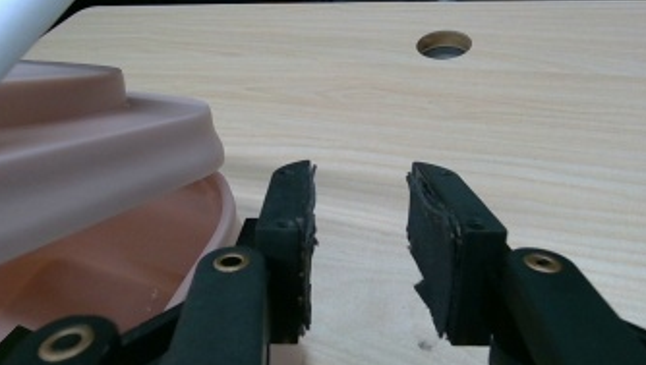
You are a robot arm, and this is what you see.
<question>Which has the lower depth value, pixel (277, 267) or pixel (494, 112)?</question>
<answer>Pixel (277, 267)</answer>
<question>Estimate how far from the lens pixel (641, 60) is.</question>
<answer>322 mm</answer>
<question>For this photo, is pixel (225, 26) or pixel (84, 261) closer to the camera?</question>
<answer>Pixel (84, 261)</answer>
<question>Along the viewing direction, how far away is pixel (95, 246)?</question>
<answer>263 mm</answer>
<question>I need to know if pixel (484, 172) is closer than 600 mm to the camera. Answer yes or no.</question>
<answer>Yes</answer>
